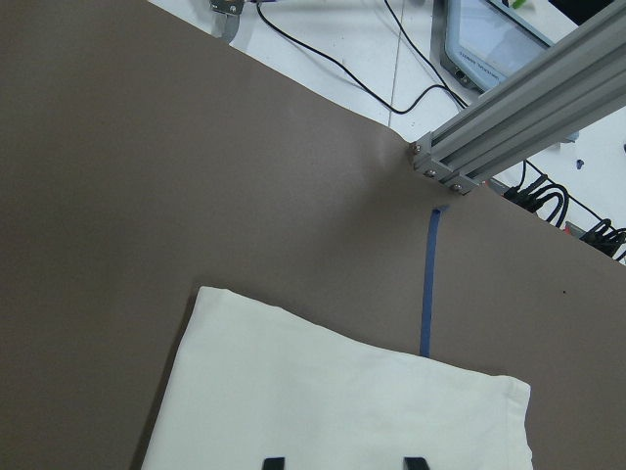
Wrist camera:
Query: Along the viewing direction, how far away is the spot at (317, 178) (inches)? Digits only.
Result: 14.5
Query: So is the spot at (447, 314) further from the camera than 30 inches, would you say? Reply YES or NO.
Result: NO
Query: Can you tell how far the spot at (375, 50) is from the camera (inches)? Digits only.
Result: 24.9
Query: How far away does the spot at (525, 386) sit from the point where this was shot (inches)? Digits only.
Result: 16.0
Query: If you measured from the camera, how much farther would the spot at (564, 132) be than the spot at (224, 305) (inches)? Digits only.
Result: 1.9
